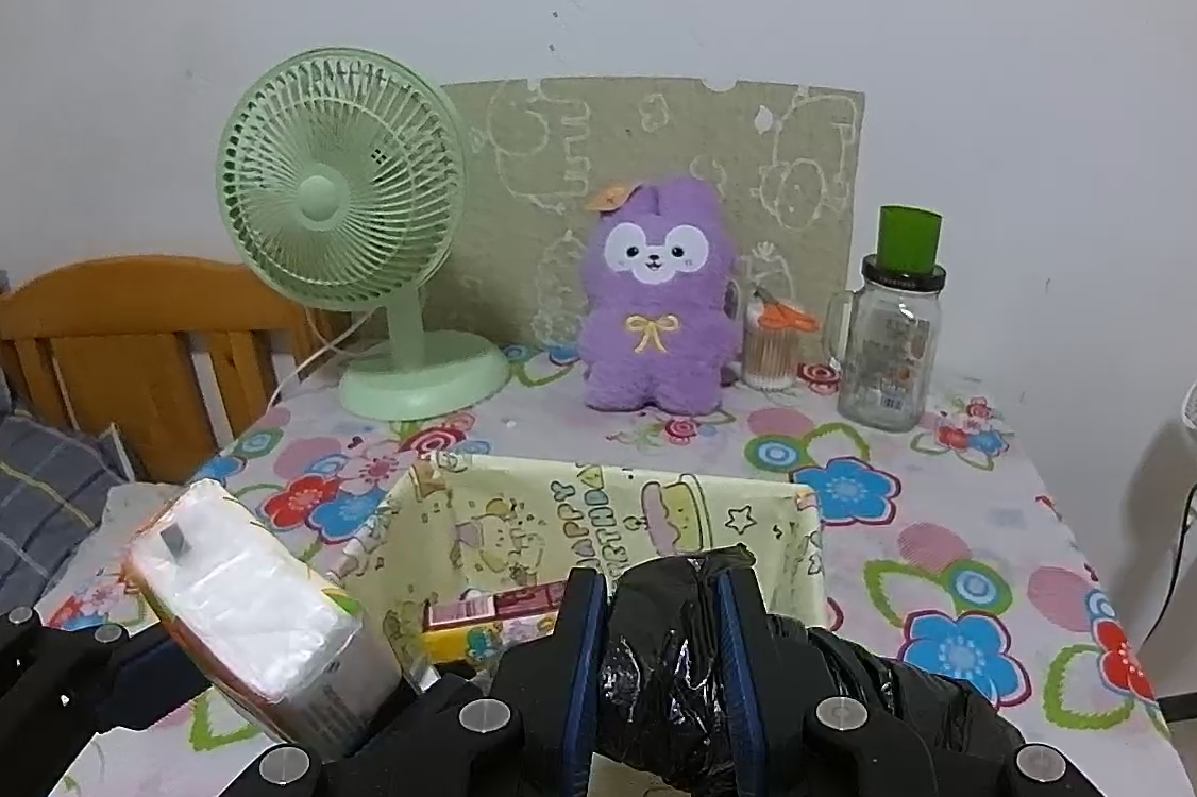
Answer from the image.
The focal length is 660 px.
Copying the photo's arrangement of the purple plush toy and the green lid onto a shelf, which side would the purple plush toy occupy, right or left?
left
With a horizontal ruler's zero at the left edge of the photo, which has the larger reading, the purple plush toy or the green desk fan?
the purple plush toy
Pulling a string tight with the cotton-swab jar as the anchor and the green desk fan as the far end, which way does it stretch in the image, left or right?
left
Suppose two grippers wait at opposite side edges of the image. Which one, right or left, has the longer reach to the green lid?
left
